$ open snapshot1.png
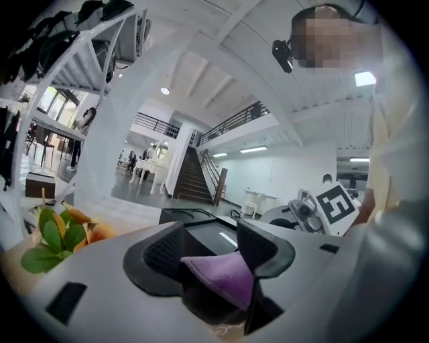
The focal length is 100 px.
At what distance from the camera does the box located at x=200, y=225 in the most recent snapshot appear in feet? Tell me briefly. 1.1 ft from the camera.
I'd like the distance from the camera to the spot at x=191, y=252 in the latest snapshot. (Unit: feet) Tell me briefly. Estimated at 0.6 ft.
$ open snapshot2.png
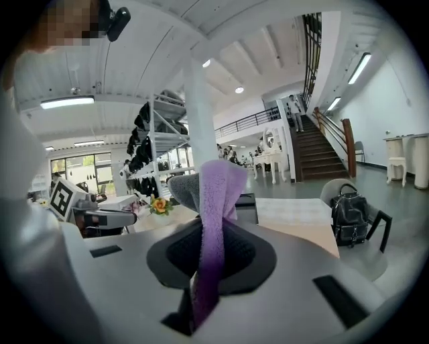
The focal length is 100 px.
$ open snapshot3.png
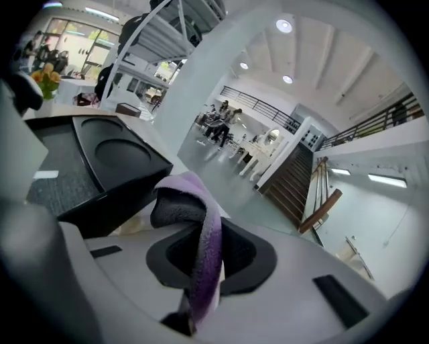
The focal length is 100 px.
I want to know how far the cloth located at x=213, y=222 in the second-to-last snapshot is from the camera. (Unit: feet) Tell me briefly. Maybe 0.3 ft.
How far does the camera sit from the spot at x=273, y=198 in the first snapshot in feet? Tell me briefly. The spot at x=273, y=198 in the first snapshot sits about 8.6 ft away.
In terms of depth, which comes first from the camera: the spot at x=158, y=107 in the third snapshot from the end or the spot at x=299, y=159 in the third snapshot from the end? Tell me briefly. I'd say the spot at x=299, y=159 in the third snapshot from the end.
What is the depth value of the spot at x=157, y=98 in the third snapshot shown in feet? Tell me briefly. The camera is 11.1 ft from the spot at x=157, y=98 in the third snapshot shown.
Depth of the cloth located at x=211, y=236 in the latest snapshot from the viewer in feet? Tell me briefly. Maybe 0.3 ft.
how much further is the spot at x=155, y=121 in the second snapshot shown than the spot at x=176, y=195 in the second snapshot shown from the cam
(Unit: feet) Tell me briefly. The spot at x=155, y=121 in the second snapshot shown sits 3.2 ft further back.
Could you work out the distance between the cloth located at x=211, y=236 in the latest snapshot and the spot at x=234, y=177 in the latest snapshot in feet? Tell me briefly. Estimated: 7.1 ft.
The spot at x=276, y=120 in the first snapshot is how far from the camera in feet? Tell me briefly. Its depth is about 6.7 ft.
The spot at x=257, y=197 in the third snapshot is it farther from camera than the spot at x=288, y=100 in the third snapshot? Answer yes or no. No.
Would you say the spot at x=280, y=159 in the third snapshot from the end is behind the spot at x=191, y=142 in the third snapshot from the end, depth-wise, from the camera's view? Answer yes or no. No.
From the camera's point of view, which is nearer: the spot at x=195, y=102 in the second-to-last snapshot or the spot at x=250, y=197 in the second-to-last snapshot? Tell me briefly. That's the spot at x=250, y=197 in the second-to-last snapshot.
